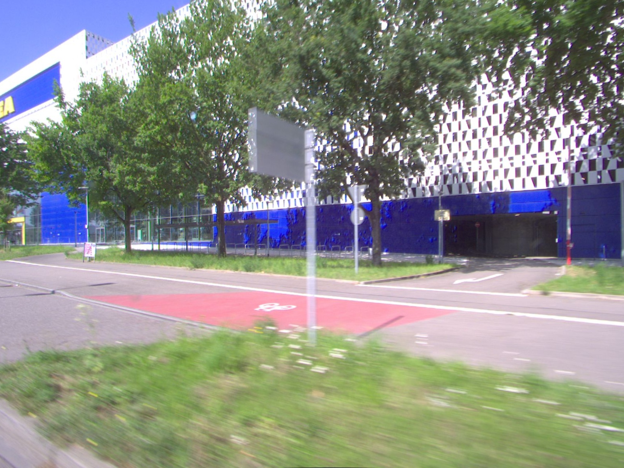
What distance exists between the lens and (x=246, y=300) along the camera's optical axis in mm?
9942

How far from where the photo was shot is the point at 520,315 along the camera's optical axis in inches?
276

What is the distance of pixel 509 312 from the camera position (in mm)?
7336

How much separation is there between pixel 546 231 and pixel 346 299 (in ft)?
101

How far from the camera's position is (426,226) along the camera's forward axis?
1183 inches

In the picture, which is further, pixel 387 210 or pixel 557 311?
pixel 387 210

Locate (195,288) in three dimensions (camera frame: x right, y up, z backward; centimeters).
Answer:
(-360, -163, -1206)

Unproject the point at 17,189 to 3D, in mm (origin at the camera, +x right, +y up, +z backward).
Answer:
(-33249, 4769, -44790)

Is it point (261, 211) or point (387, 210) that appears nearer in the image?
point (387, 210)

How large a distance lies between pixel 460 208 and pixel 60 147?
93.9ft

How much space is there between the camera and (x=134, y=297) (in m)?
10.7

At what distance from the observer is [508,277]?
14.2m

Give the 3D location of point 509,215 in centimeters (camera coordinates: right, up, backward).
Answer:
(1601, 141, -3034)

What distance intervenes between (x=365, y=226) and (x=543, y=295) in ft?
79.9

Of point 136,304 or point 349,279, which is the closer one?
point 136,304

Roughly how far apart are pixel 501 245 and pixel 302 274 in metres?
27.2

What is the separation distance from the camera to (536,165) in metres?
29.6

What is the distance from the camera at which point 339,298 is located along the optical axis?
9620mm

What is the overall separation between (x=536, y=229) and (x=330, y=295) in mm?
29045

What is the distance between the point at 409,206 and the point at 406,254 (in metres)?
3.82

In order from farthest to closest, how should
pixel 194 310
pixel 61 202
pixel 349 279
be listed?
pixel 61 202
pixel 349 279
pixel 194 310

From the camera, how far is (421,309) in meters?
7.89

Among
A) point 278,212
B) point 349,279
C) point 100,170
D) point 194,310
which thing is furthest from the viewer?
point 278,212
